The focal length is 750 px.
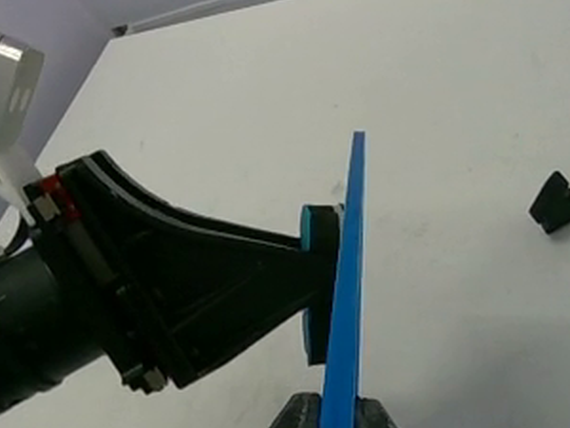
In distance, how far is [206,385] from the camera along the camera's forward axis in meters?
0.54

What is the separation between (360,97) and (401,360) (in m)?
0.27

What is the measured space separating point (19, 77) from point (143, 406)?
338mm

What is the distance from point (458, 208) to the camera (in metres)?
0.51

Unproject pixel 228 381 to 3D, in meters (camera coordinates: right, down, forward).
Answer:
(-0.040, 0.120, 0.529)

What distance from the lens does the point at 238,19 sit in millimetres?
860

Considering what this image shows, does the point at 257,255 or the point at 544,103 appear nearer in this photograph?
the point at 257,255

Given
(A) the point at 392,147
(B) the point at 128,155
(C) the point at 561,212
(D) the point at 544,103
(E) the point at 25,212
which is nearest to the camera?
(E) the point at 25,212

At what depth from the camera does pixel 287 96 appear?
27.93 inches

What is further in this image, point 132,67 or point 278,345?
point 132,67

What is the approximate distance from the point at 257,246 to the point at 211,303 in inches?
1.18

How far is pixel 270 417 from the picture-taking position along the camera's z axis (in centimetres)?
48.7

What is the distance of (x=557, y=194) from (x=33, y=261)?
290 mm

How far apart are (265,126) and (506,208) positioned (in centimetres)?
28.0

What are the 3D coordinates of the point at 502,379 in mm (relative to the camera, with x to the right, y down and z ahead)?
(123, 93, 409)

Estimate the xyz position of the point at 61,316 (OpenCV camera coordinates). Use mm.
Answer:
(-89, 42, 304)

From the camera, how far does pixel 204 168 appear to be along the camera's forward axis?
71.3cm

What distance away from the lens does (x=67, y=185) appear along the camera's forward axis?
29.3 cm

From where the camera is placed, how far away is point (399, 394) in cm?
44.2

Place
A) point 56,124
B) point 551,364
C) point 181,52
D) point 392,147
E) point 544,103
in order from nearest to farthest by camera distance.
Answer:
point 551,364
point 544,103
point 392,147
point 181,52
point 56,124

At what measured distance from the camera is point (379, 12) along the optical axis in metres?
0.71

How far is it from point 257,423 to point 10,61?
29.3cm

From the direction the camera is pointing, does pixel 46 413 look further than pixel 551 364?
Yes
